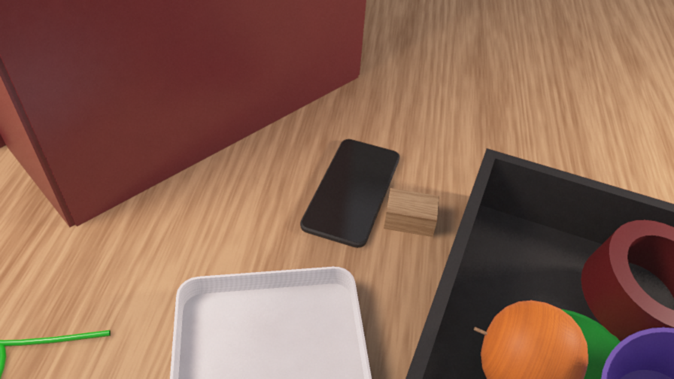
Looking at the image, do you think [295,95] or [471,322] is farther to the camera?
[295,95]

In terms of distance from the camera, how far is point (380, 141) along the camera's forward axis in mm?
718

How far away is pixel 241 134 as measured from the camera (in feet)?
2.31

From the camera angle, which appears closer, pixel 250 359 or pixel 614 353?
pixel 614 353

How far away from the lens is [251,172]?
2.203 ft

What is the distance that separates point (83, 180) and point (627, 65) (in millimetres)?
756

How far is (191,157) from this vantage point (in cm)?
66.6

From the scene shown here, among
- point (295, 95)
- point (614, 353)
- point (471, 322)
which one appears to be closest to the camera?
point (614, 353)

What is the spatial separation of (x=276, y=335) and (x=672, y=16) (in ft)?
2.82

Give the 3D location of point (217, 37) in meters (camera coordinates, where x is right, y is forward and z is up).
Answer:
(-0.122, 0.592, 0.154)

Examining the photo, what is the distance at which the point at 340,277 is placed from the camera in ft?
1.84

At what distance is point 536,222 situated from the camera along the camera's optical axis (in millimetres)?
634

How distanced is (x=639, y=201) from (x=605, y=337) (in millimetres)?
142

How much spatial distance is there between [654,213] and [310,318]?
0.35 m

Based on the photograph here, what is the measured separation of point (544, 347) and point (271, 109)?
17.12 inches

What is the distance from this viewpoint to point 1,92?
1.642 ft

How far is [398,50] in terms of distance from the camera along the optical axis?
857 mm

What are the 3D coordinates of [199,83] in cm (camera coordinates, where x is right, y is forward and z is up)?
(-14.4, 61.0, 11.2)

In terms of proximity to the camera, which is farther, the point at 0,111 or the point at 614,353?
the point at 0,111

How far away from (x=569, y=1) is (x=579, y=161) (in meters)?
0.40

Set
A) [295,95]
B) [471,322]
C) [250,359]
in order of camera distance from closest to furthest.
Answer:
[250,359] < [471,322] < [295,95]

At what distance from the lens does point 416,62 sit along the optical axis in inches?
32.99

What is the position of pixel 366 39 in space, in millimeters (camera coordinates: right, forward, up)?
(45, 872, 225)
